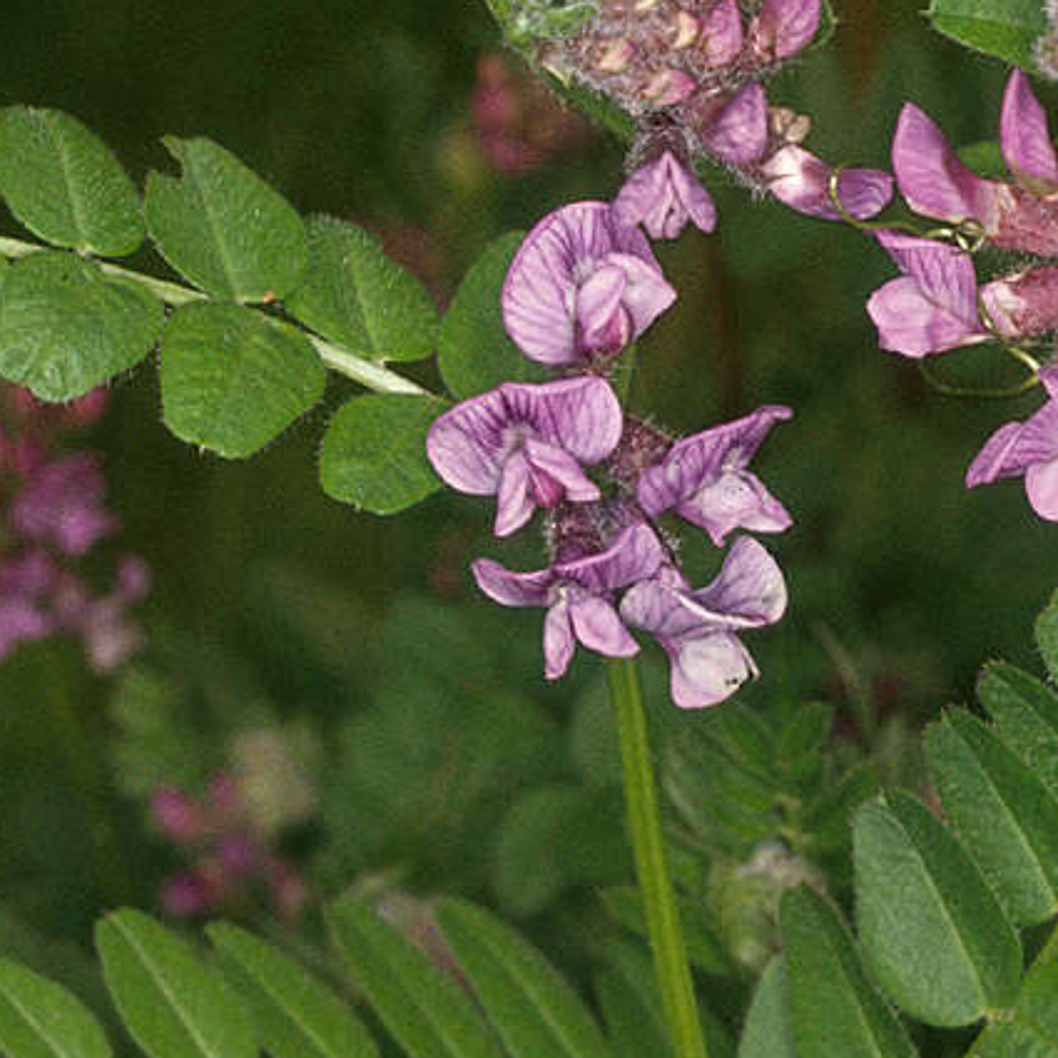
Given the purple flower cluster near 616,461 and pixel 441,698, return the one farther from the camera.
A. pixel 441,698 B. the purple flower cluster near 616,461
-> A.
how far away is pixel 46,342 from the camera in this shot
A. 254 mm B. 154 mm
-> A.
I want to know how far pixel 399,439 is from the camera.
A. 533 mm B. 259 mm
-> B.
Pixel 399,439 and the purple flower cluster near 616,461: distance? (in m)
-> 0.016 m
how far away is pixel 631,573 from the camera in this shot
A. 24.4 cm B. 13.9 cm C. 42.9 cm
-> A.
